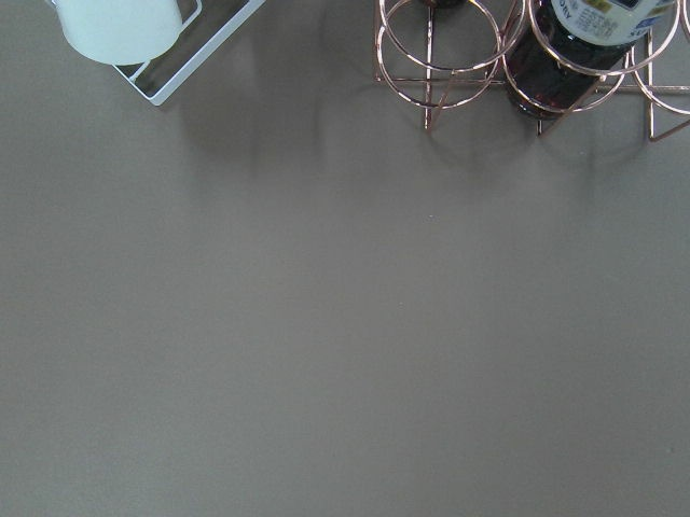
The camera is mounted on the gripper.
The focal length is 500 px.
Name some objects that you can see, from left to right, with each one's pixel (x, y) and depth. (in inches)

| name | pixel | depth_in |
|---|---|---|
| white mug | [105, 31] | 12.3 |
| white metal rack | [207, 24] | 16.6 |
| dark glass bottle | [540, 77] | 13.7 |

